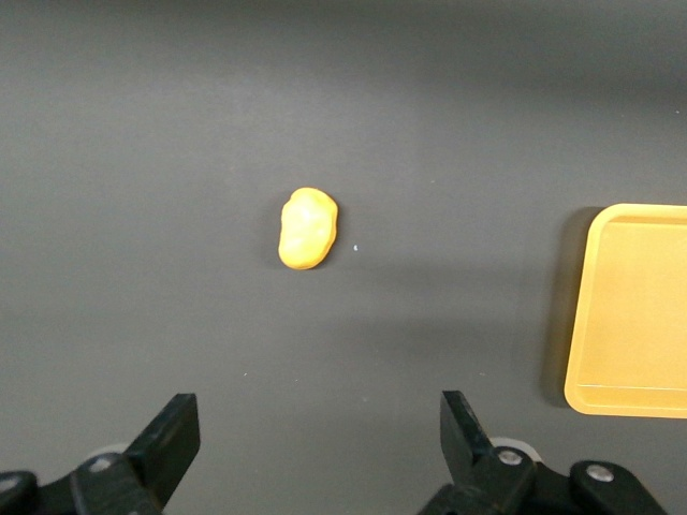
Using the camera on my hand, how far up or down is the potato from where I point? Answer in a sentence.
That's 0.074 m up, gripper frame.
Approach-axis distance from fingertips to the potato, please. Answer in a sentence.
I'd say 0.299 m.
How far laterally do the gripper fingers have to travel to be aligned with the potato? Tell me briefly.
Best guess: 0.033 m left.
